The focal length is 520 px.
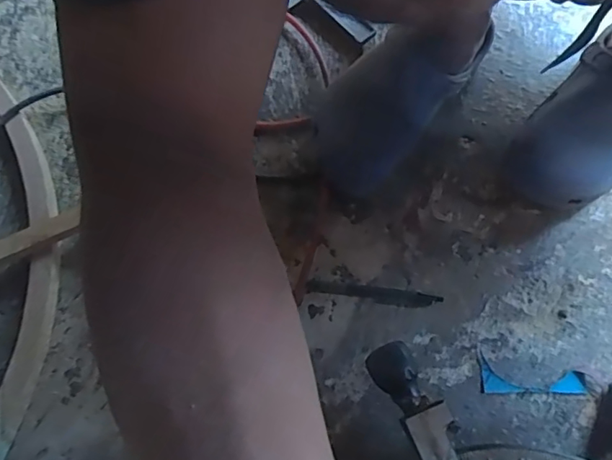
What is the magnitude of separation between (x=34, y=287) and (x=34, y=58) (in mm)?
284

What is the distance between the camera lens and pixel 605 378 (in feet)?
1.638

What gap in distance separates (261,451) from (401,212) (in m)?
0.440

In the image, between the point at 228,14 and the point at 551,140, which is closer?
the point at 228,14

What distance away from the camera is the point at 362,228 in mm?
554

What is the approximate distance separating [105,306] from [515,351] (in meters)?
0.440

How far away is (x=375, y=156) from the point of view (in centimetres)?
54.1

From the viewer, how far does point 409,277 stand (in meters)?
0.534

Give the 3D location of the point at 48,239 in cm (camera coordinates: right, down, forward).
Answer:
(-25.4, 0.9, 51.3)

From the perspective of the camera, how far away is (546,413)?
49.1 cm

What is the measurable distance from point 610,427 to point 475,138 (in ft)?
1.055

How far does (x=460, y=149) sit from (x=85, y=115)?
1.480 feet

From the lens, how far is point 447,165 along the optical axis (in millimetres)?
577

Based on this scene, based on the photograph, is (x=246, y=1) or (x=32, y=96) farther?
(x=32, y=96)

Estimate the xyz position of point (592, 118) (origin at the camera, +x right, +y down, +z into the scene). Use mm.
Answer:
(278, -107, 506)

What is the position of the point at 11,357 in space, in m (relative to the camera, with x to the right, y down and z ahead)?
(-0.279, 0.121, 0.490)

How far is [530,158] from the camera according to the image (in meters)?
0.513

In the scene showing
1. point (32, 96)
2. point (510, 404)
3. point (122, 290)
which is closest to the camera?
point (122, 290)

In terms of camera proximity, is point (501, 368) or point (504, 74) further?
point (504, 74)

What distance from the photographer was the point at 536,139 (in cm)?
51.4

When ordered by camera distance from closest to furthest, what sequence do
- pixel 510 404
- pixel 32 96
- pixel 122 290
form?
1. pixel 122 290
2. pixel 510 404
3. pixel 32 96

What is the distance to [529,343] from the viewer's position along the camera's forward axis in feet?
1.688

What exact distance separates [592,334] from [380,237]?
230 mm
